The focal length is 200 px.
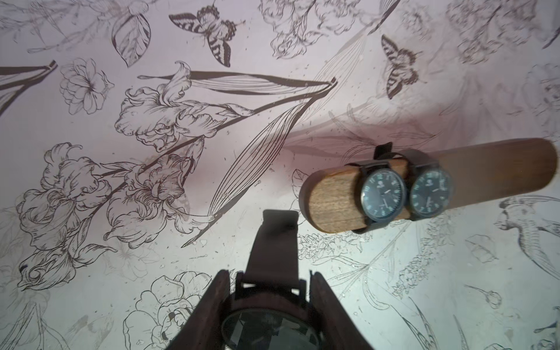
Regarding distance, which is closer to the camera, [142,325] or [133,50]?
[142,325]

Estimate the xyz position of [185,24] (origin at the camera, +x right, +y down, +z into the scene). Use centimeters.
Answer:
(-10.9, -17.8, 25.3)

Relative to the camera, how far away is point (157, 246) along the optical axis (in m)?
0.22

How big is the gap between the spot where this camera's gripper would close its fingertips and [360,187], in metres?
0.10

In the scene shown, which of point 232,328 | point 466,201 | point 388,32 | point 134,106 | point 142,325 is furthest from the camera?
point 388,32

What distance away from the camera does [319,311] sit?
0.249 feet

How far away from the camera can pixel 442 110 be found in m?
0.28

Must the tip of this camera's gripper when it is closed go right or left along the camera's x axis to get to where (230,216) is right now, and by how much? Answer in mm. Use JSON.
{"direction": "left", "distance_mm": 47}

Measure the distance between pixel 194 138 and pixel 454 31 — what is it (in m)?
0.41

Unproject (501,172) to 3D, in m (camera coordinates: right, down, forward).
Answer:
(0.214, 0.001, 0.182)

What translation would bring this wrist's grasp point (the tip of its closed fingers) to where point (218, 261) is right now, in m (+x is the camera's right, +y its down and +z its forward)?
(-0.059, 0.044, 0.126)

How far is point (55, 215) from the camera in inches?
8.22

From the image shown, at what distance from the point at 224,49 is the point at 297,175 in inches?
7.04

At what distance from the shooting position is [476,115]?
0.29m

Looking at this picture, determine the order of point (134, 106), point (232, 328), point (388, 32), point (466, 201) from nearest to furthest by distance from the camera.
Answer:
point (232, 328)
point (466, 201)
point (134, 106)
point (388, 32)

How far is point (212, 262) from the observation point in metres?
0.22

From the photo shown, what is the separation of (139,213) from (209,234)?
79mm

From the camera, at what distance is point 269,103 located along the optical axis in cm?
25.2

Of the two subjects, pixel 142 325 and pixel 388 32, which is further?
pixel 388 32

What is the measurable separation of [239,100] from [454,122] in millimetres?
305

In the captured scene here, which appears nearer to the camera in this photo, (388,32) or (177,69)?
(177,69)

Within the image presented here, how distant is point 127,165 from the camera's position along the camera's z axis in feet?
0.73

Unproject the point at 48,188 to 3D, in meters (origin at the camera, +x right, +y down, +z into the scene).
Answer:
(-0.240, 0.018, 0.211)

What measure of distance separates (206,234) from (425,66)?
371mm

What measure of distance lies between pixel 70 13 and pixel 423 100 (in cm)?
47.0

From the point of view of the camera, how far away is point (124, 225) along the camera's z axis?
0.706 feet

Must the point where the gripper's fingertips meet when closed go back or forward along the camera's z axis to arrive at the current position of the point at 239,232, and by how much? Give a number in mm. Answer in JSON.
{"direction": "forward", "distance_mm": 133}
